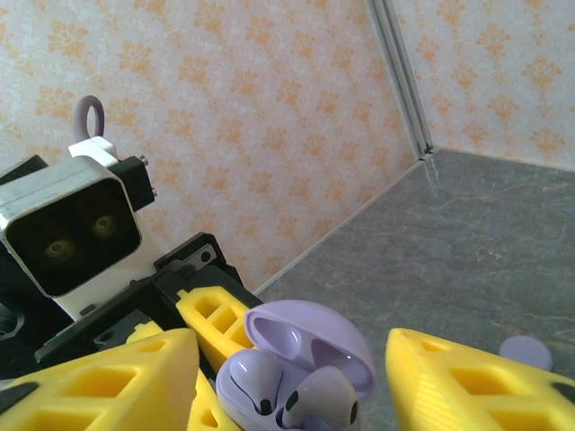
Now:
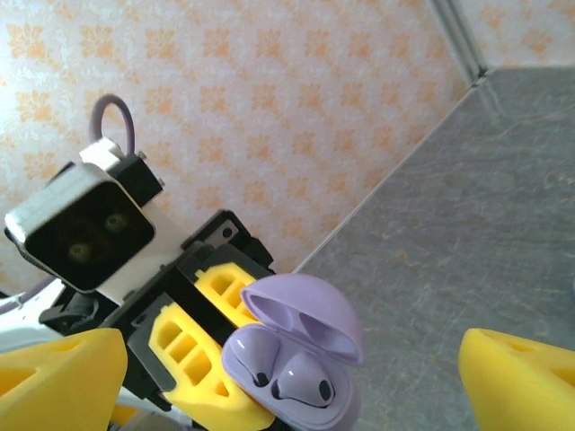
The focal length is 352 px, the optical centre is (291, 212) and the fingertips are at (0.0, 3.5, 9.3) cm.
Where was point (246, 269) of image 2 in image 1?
[235, 295]
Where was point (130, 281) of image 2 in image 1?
[94, 294]
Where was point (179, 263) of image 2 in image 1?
[157, 280]
